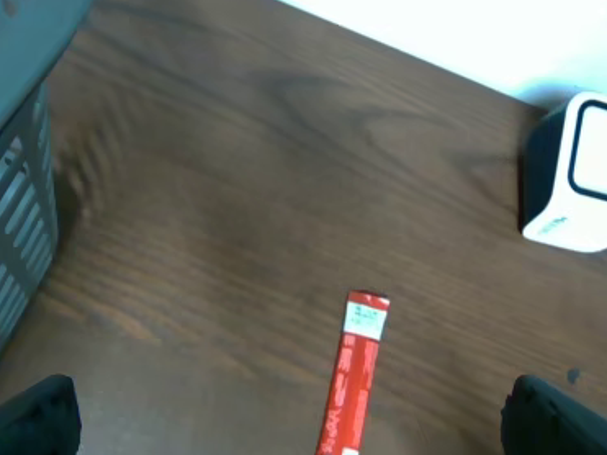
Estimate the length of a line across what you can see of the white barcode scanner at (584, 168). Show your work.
Actual size: about 13.9 cm
Edge pixels: (574, 249), (594, 94)
Apparent size = sqrt((594 - 574)^2 + (249 - 94)^2) = 156 px
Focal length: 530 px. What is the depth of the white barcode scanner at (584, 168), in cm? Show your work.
Depth = focal length * actual size / apparent size = 530 * 13.9 / 156 = 47.2 cm
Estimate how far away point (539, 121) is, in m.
0.557
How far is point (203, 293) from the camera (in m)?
0.409
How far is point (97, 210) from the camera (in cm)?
41.3
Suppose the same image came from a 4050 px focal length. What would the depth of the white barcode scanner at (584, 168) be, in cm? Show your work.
Depth = focal length * actual size / apparent size = 4050 * 13.9 / 156 = 360.9 cm
